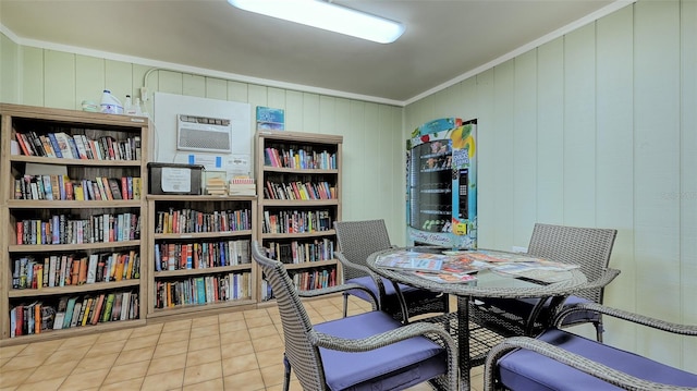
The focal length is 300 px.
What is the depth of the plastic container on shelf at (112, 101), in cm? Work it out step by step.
Edge pixels: (107, 89), (107, 113)
Physical span ≈ 21.5 cm
Span in the image = 113 - 89 = 24 px
Distance = focal length · physical span / span in the image = 300 · 21.5 / 24 = 268.8 cm
